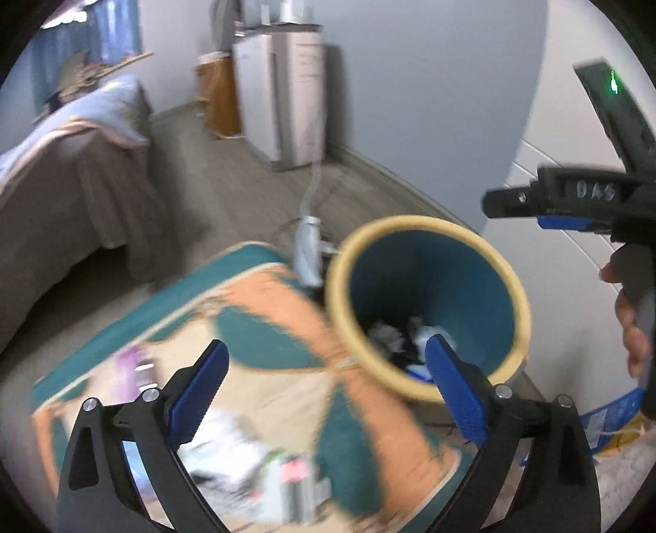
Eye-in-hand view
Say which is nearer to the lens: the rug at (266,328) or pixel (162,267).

rug at (266,328)

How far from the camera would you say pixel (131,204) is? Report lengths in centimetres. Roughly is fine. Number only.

50

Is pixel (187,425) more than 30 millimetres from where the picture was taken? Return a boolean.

True

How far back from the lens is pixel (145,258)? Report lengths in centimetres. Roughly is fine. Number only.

58

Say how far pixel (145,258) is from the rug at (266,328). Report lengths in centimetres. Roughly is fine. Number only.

57

